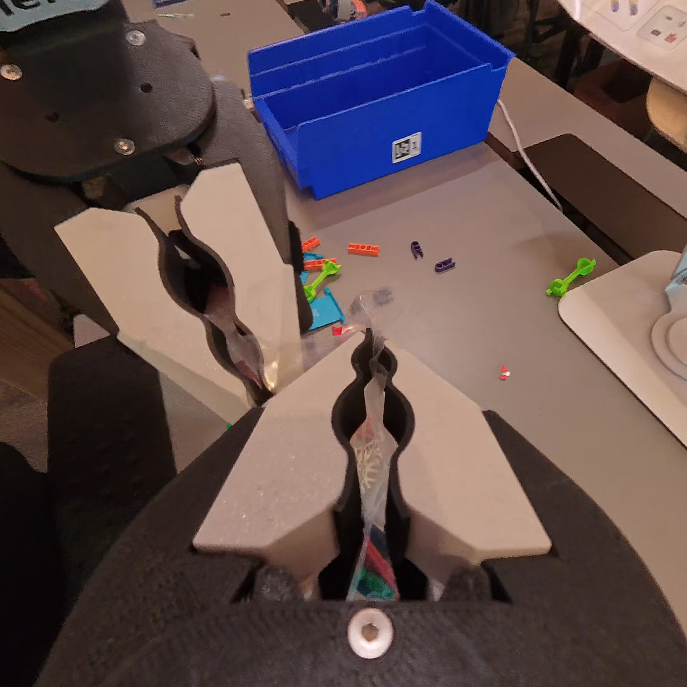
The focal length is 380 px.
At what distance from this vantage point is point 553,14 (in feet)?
8.42

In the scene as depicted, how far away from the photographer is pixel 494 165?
519 millimetres

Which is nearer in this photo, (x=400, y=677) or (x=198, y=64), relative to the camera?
(x=400, y=677)

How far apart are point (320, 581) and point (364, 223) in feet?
1.32

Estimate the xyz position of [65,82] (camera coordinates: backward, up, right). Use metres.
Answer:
(-0.143, 0.086, -0.092)

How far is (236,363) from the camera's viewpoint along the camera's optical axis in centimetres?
14.1

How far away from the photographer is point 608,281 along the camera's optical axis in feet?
1.24

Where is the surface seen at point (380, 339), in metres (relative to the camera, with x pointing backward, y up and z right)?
(-0.129, 0.000, 0.013)

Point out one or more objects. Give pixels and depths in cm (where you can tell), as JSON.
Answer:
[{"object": "blue bin", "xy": [378, 120], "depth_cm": 46.5}, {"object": "table", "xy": [557, 435], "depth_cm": 30.4}, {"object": "clear bag", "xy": [371, 459]}]

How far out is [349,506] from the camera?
72 mm

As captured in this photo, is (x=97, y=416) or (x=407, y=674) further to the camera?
(x=97, y=416)

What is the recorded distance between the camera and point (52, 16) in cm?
13.8

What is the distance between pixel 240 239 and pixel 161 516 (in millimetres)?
96

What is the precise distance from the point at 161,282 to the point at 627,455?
352mm

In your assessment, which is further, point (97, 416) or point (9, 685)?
point (97, 416)

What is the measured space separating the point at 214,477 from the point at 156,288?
7.8cm

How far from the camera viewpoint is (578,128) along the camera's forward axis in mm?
538

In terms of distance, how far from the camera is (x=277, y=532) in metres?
0.06
